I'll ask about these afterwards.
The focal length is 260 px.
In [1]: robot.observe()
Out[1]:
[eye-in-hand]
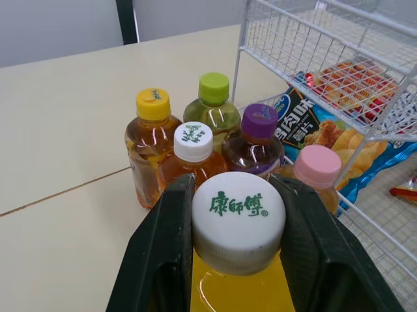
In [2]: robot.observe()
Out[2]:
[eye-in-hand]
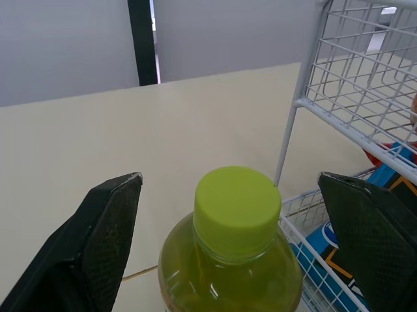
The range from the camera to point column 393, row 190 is 168 millimetres.
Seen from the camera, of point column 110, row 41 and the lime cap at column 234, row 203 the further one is point column 110, row 41.
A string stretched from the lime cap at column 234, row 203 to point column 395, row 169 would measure 76 millimetres.
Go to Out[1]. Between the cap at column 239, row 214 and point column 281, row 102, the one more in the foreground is the cap at column 239, row 214.
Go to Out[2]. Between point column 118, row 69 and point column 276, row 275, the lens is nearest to point column 276, row 275.
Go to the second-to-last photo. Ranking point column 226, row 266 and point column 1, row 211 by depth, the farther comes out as point column 1, row 211.
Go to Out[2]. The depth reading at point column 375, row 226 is 68 millimetres.
